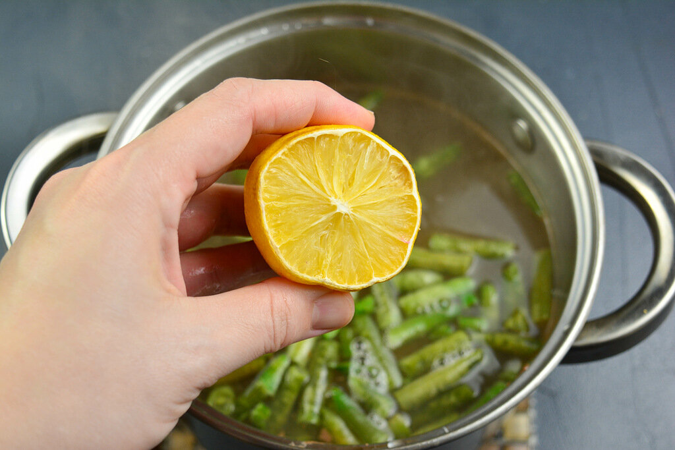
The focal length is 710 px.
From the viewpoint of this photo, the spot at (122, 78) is 40.5 centimetres away.
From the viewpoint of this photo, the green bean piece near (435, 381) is 30.4 centimetres away.
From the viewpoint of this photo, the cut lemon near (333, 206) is 22.0 centimetres away.
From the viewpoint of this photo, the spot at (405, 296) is 32.3 centimetres away.
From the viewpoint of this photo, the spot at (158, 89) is 28.8 centimetres away.
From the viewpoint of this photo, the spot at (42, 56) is 41.0 centimetres away.
